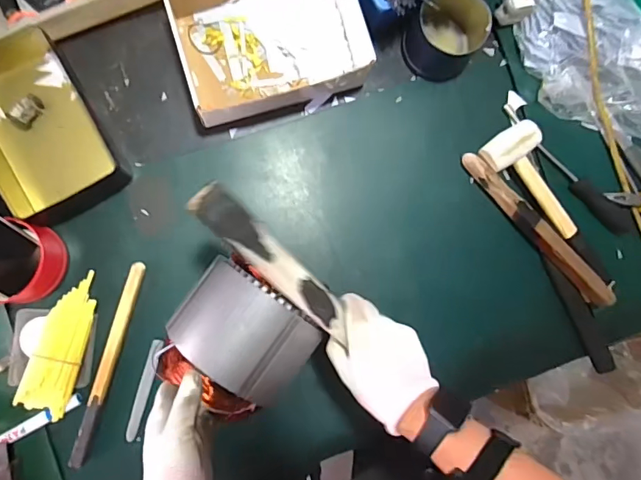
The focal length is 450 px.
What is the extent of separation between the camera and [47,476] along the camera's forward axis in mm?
577

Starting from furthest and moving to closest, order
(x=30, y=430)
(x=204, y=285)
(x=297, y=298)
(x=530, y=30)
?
(x=530, y=30), (x=30, y=430), (x=204, y=285), (x=297, y=298)

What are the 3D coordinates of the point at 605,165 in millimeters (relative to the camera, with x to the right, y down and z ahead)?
(437, -116, 700)

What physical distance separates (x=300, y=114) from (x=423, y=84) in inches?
7.59

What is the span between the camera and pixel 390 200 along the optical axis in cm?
64.9

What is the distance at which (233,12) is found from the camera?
24.36 inches

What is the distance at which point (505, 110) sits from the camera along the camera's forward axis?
0.67 metres

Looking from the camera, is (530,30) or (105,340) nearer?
(105,340)

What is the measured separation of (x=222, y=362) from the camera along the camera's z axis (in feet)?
1.50

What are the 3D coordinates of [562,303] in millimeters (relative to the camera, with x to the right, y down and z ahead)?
(352, 90, 674)

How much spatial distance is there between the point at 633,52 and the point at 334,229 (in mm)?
470

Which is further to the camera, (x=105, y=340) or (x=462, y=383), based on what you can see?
(x=462, y=383)

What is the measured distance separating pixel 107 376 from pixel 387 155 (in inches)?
19.18

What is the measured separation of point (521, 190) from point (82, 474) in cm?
72.0

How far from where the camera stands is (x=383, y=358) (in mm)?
474

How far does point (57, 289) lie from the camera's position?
1.905ft

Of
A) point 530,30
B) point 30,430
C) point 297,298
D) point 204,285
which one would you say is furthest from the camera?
point 530,30

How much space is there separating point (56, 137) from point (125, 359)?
0.32m

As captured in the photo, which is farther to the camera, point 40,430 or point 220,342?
point 40,430

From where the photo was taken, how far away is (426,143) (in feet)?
2.17

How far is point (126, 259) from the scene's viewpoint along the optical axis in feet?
1.98

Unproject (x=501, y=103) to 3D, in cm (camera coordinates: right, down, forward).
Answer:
(27.1, -20.7, 67.4)

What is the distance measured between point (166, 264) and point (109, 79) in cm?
27.4
